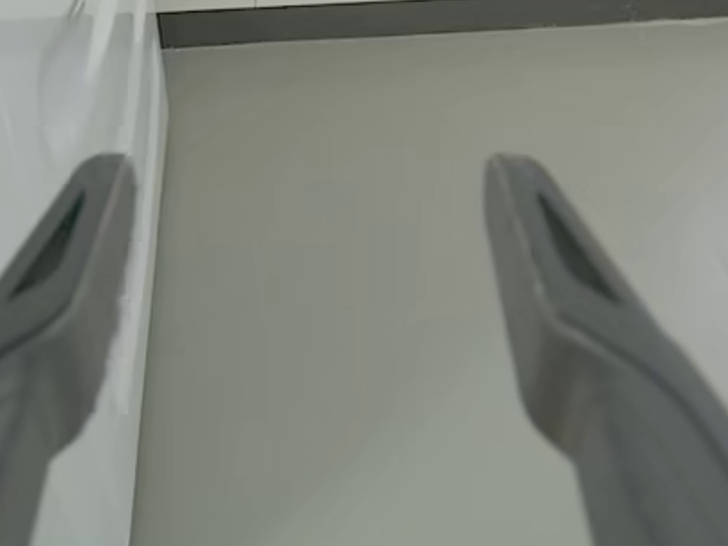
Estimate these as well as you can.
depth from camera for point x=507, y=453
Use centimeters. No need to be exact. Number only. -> 60
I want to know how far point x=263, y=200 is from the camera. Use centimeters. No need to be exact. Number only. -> 76
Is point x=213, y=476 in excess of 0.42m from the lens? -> yes
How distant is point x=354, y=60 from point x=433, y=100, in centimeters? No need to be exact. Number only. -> 10
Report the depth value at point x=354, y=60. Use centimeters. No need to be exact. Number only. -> 90
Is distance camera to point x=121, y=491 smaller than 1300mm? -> yes
